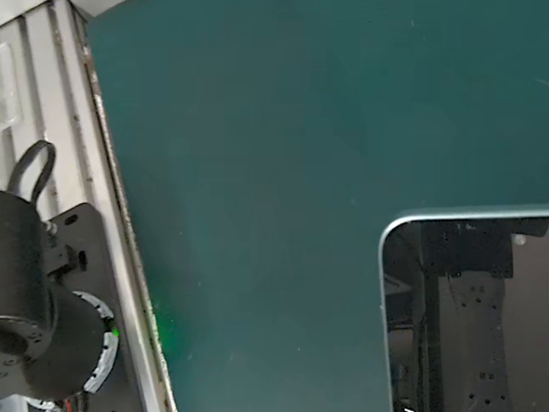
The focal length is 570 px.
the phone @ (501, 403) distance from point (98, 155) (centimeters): 35.4
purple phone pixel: Purple phone not visible
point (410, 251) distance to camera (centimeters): 17.8
